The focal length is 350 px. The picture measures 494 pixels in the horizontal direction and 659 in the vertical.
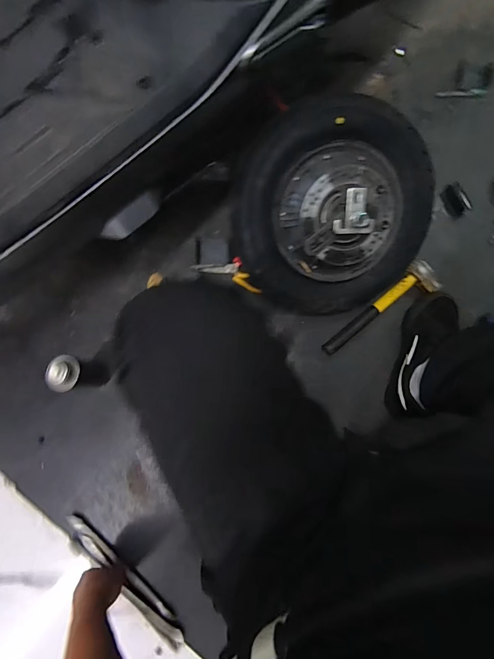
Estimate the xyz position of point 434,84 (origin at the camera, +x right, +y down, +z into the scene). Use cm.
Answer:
(47.3, -61.7, 88.0)

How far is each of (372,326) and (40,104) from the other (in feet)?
2.31

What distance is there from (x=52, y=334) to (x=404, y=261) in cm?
76.0

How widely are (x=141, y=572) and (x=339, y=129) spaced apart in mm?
925

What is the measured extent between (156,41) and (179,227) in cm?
39.0

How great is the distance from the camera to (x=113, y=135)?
466 millimetres

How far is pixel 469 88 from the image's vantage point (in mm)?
880

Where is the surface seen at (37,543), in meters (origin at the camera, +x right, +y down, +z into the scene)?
(-0.434, 0.444, 0.724)

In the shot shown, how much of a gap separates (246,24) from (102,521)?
2.871ft

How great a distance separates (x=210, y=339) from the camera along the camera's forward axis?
34.7 cm

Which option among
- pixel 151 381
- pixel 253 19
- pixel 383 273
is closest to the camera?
pixel 151 381

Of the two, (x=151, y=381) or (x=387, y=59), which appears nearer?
(x=151, y=381)

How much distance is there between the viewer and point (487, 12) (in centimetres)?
91.9

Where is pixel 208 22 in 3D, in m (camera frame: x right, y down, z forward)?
(-0.048, -0.385, 0.437)

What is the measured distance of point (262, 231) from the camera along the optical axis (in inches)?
26.46

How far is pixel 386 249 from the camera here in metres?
0.72

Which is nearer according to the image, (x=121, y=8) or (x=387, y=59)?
(x=121, y=8)

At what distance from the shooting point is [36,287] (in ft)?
2.28

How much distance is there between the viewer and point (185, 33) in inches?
17.56

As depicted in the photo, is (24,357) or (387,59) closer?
(24,357)

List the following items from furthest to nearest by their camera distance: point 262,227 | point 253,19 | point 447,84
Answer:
1. point 447,84
2. point 262,227
3. point 253,19

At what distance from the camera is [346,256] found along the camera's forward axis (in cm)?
66.9

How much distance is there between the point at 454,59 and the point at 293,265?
2.294 ft
